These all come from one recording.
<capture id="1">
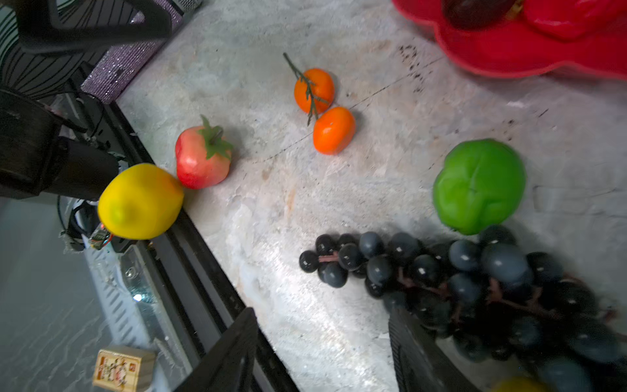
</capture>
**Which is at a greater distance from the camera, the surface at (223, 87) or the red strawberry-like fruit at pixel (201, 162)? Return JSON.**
{"value": "surface at (223, 87)"}

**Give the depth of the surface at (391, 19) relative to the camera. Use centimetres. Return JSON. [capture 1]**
{"value_cm": 24.3}

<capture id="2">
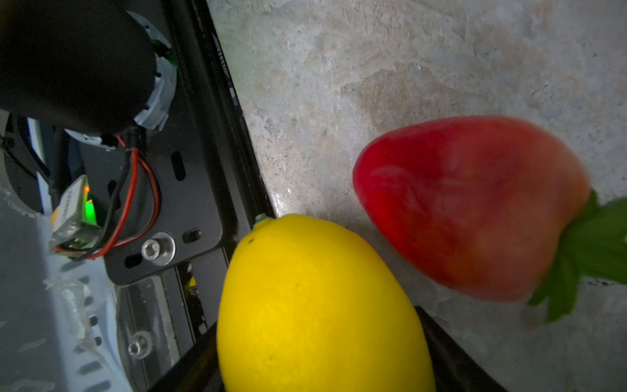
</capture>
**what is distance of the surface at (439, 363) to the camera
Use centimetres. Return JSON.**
{"value_cm": 6.5}

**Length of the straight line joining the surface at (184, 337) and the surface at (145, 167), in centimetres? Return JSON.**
{"value_cm": 8.6}

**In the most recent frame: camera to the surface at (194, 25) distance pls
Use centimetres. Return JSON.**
{"value_cm": 13.2}

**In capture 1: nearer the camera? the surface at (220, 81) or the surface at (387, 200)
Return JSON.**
{"value": "surface at (387, 200)"}

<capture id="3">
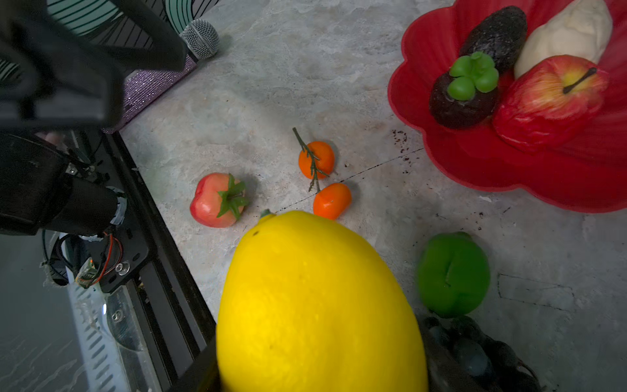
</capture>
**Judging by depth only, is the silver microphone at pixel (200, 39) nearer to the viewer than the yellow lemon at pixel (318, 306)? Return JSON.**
{"value": false}

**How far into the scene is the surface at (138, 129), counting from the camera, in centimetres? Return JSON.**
{"value_cm": 36.5}

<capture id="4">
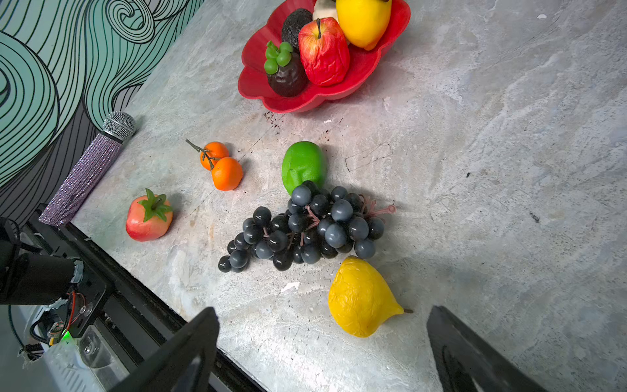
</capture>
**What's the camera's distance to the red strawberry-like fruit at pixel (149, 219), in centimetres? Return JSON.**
{"value_cm": 29.3}

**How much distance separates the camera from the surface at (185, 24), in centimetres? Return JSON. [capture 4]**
{"value_cm": 67.9}

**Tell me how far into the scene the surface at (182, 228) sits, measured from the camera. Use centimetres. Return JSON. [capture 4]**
{"value_cm": 32.3}

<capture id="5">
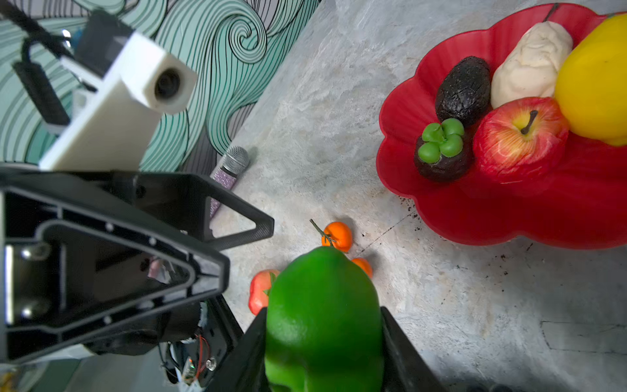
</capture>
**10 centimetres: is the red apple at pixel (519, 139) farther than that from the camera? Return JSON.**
{"value": true}

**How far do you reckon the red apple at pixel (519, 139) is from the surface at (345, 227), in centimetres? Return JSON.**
{"value_cm": 19.1}

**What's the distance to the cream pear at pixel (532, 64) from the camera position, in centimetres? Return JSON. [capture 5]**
{"value_cm": 20.4}

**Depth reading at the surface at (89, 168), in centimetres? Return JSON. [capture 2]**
{"value_cm": 12.2}

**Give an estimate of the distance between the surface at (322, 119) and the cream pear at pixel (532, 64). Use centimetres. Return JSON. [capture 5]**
{"value_cm": 29.5}

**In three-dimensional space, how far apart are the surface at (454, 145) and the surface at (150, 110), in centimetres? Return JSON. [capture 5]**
{"value_cm": 24.9}

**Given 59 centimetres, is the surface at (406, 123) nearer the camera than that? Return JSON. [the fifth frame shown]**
{"value": true}

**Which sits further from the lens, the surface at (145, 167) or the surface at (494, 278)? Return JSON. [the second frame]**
{"value": "surface at (145, 167)"}

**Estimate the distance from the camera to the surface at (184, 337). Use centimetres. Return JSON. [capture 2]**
{"value_cm": 11.5}

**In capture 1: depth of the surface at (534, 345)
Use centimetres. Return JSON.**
{"value_cm": 10.8}

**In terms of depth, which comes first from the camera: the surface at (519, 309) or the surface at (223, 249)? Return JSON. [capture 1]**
{"value": "surface at (519, 309)"}

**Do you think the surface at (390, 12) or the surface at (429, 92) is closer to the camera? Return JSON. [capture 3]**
{"value": "surface at (429, 92)"}

